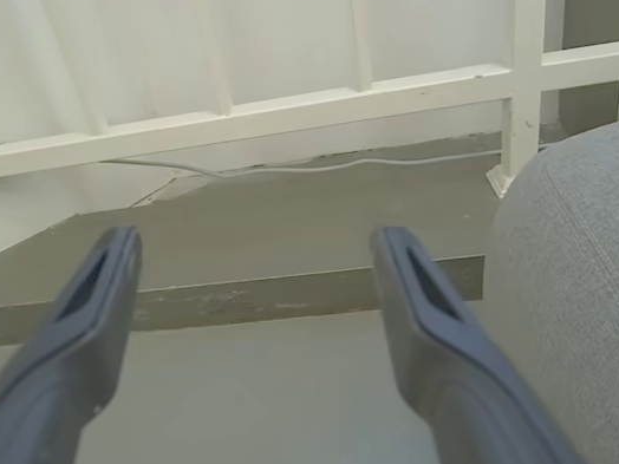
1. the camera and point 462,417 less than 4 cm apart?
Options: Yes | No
No
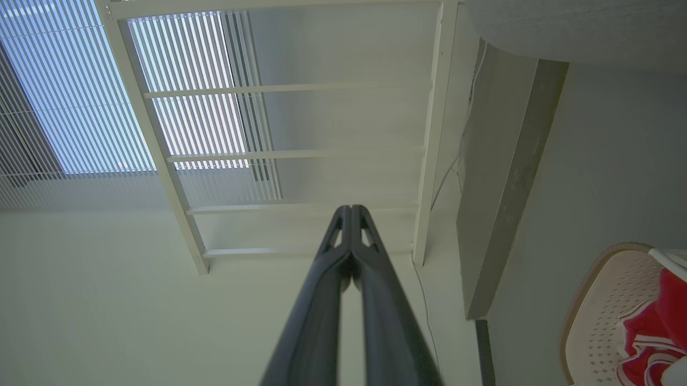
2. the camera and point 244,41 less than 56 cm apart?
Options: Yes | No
No
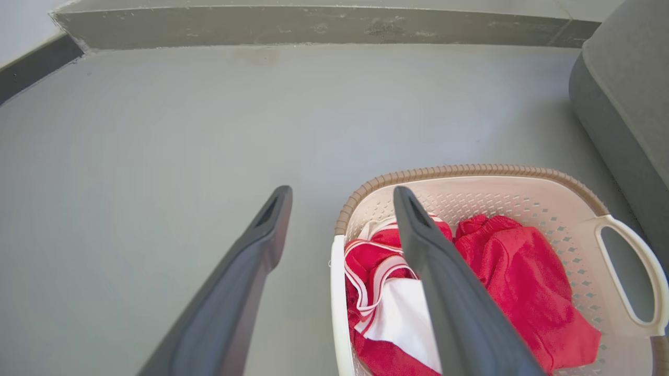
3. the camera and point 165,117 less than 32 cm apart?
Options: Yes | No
No
